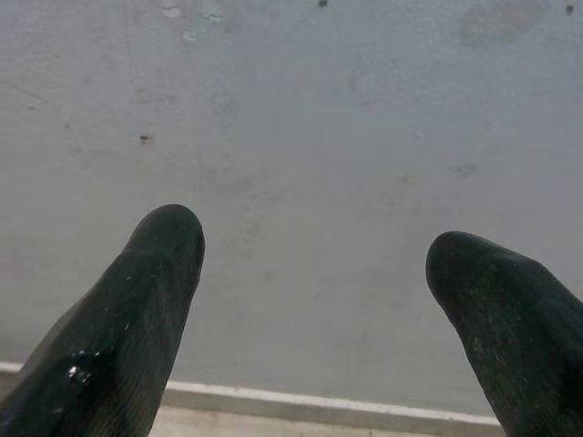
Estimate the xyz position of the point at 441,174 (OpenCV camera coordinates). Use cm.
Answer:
(18.7, -5.5, 47.2)

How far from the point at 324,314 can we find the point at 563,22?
49.7 centimetres

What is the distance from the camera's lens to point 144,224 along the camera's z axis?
3.62 inches

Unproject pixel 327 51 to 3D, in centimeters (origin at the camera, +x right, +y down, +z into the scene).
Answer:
(3.5, -17.5, 39.0)

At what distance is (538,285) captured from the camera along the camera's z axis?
7.0 centimetres

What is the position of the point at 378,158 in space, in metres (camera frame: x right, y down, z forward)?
(0.104, -0.072, 0.461)

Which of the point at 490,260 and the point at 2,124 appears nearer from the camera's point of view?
the point at 490,260

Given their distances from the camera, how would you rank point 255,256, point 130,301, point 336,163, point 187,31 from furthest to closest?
point 255,256
point 336,163
point 187,31
point 130,301

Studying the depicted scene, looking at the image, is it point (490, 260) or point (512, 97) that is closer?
point (490, 260)

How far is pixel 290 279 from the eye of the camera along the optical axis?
0.582 m

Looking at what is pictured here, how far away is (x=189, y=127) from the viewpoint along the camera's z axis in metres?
0.441

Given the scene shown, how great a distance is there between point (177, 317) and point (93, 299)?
2.2cm

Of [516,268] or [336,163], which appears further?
[336,163]

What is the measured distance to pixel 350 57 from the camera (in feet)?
1.291

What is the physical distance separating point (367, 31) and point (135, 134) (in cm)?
29.1

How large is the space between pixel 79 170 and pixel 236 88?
23.7 centimetres

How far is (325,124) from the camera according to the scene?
1.431ft

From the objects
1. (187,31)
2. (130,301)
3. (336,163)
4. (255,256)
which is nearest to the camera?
(130,301)

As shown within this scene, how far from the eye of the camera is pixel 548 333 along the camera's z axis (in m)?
0.062

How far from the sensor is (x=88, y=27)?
1.254 ft

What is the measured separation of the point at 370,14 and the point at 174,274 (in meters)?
0.377

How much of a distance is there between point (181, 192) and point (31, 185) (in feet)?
0.659

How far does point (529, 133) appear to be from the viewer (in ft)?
1.444
